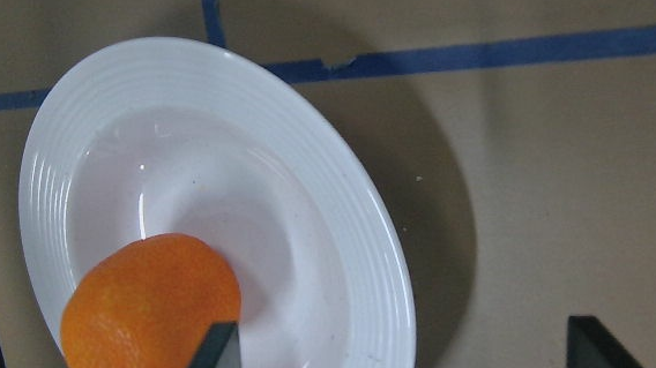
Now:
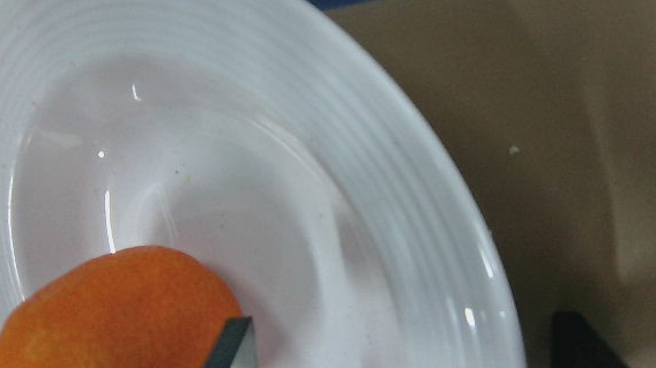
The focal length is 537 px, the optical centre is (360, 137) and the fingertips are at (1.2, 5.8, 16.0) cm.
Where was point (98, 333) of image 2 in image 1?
[152, 288]
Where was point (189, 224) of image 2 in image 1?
[202, 219]
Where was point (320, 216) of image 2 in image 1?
[295, 215]
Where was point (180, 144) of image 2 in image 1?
[196, 163]
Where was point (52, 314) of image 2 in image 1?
[120, 274]
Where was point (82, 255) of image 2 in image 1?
[119, 239]
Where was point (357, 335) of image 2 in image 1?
[318, 297]
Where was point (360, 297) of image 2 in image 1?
[321, 271]
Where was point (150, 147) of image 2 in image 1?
[174, 164]
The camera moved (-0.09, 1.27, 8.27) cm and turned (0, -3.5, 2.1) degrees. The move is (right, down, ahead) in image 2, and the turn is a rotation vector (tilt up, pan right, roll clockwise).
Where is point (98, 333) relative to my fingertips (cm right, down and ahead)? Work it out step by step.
Match in image 1: (152, 288)
Lens distortion: small
With the camera's turn undone = (152, 288) rotated by (0, 3.5, -2.1) degrees = (194, 292)
Parallax in x = 194 − 98 = 96 px
Pixels from centre = 194 − 360 = -166 px
Depth = (focal length × move right − pixels from centre × move ahead) ÷ parallax = (537 × (-0.09) − (-166) × 8.27) ÷ 96 = (-48.33 − (-1372.82)) ÷ 96 = 1324.49 ÷ 96 = 13.8 cm
Right of the camera = (x − centre x) × depth ÷ focal length = (98 − 360) × 13.8 ÷ 537 = -6.7 cm
Down from the camera = (y − centre y) × depth ÷ focal length = (333 − 137) × 13.8 ÷ 537 = 5.0 cm
From the fingertips = (right, down, depth) − fingertips = (-6.7, 5.0, 13.8) − (1.2, 5.8, 16.0) = (-7.9, -0.8, -2.2) cm
Between the fingers? no
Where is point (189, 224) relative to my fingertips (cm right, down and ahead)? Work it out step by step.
Match in image 1: (202, 219)
Lens distortion: small
With the camera's turn undone = (202, 219) rotated by (0, 3.5, -2.1) degrees = (240, 223)
Parallax in x = 240 − 189 = 51 px
Pixels from centre = 240 − 360 = -120 px
Depth = (focal length × move right − pixels from centre × move ahead) ÷ parallax = (537 × (-0.09) − (-120) × 8.27) ÷ 51 = (-48.33 − (-992.4)) ÷ 51 = 944.07 ÷ 51 = 18.5 cm
Right of the camera = (x − centre x) × depth ÷ focal length = (189 − 360) × 18.5 ÷ 537 = -5.9 cm
Down from the camera = (y − centre y) × depth ÷ focal length = (224 − 137) × 18.5 ÷ 537 = 3.0 cm
From the fingertips = (right, down, depth) − fingertips = (-5.9, 3.0, 18.5) − (1.2, 5.8, 16.0) = (-7.1, -2.8, 2.5) cm
Between the fingers? no
